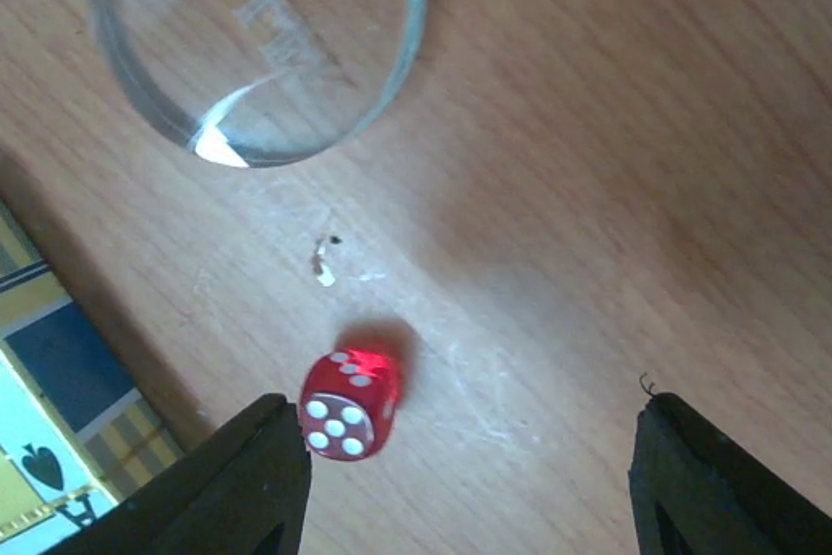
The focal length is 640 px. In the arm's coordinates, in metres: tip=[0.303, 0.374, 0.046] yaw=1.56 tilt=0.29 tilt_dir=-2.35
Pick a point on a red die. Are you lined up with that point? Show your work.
Red die: at (350, 394)
Spot straight below the gripper: (500, 337)
Offset right in the image ≈ -0.026 m
Offset up in the image ≈ -0.008 m
Image right, in the arm's axes = (cos(yaw), sin(yaw)) = (cos(1.56), sin(1.56)) = (0.011, 1.000)
Image up, in the arm's axes = (-sin(yaw), cos(yaw)) = (-1.000, 0.011)
Move = offset right * image right + offset up * image up = -0.026 * (0.011, 1.000) + (-0.008) * (-1.000, 0.011) = (0.008, -0.026) m
New position = tip + move = (0.303, 0.374) + (0.008, -0.026) = (0.311, 0.348) m
Length of the move = sqrt(0.008^2 + (-0.026)^2) = 0.027 m
Lined up (within 0.02 m)? 0.027 >= 0.02, so no
